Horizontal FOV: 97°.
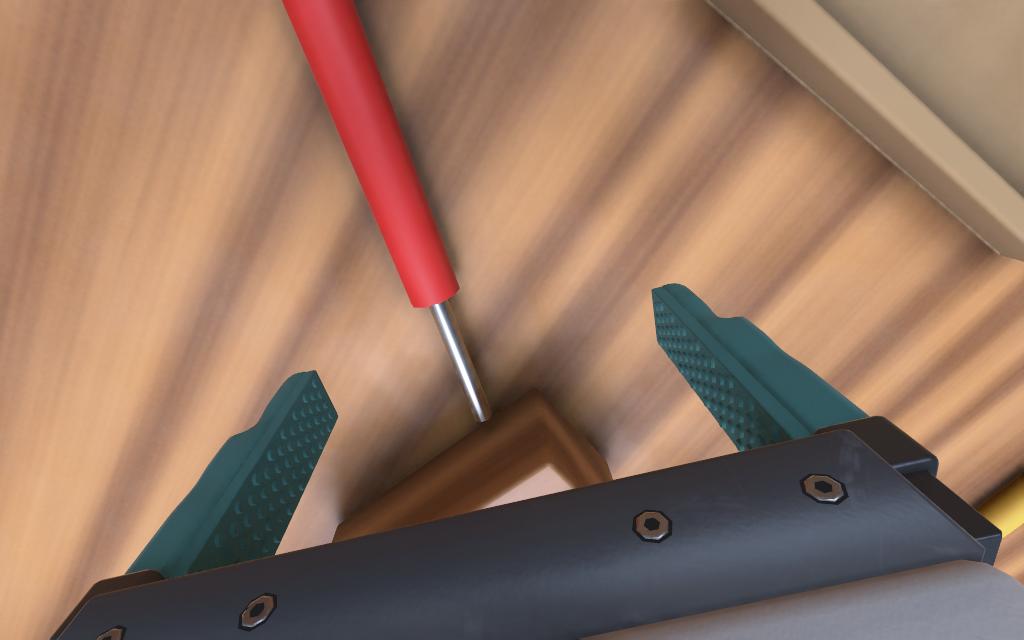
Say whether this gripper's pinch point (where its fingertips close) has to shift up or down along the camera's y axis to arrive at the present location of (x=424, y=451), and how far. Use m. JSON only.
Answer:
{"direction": "down", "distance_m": 0.052}

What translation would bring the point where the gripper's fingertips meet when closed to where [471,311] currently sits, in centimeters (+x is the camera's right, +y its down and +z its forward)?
(-0.9, -1.5, 3.9)

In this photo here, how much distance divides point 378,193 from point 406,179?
0.01 metres

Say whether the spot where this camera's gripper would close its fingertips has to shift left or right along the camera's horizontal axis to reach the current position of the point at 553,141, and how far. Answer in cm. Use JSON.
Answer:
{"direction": "right", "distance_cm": 2.3}

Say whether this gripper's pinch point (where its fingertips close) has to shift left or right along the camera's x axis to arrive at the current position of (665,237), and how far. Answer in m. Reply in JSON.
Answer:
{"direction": "right", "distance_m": 0.069}

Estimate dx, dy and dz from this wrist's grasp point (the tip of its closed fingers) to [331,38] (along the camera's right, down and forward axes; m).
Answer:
(-0.044, -0.093, -0.020)

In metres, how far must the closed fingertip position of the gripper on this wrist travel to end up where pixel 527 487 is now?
0.05

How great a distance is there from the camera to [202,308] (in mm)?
184

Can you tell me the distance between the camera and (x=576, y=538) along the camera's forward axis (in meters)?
0.06

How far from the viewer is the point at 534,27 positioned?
0.15 metres

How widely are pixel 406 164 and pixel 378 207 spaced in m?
0.02

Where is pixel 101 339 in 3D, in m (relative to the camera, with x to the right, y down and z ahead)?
(-0.168, 0.008, 0.187)

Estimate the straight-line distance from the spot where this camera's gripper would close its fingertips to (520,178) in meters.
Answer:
0.07

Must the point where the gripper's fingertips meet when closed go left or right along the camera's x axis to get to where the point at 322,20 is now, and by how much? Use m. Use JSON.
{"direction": "left", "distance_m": 0.046}

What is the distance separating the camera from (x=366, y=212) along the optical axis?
17.2 cm

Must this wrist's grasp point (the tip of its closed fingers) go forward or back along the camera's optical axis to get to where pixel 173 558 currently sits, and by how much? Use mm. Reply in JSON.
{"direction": "back", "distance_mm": 65}

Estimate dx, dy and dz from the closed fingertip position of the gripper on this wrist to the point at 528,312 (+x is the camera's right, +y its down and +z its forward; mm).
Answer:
(15, -15, 41)

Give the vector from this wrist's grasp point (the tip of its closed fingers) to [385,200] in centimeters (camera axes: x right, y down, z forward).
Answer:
(-3.4, -5.1, 0.0)

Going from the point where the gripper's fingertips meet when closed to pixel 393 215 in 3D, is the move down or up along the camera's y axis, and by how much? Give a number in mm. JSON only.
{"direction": "up", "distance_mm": 47}

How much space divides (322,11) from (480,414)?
5.91 inches
